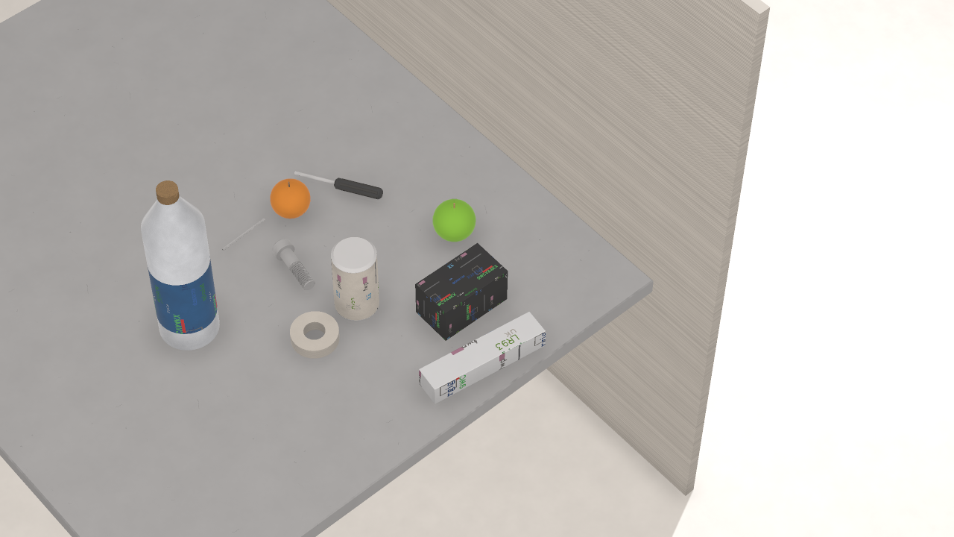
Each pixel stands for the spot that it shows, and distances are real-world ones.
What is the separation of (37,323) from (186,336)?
232mm

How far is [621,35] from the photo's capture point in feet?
10.55

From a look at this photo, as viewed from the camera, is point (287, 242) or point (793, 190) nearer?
point (287, 242)

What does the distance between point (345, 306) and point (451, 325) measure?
0.16 m

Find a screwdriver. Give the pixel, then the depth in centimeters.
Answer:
[349,186], 332.1 centimeters

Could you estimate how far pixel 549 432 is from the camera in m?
3.96

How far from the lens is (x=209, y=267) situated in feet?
10.02

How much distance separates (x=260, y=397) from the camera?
3.10 meters

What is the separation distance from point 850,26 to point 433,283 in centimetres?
175.8

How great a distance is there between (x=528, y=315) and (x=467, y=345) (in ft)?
0.34

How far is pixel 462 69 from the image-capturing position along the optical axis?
3665 mm

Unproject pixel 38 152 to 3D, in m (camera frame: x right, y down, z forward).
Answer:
(-0.681, -0.180, 3.382)

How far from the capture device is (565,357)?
12.974 ft

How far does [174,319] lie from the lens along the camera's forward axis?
3.10 metres

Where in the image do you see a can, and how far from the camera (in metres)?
(355, 278), 3.102 metres

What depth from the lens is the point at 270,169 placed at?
11.034 ft

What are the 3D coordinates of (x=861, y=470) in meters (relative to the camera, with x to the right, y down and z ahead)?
(0.691, 0.362, 3.911)

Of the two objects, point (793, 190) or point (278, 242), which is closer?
point (278, 242)
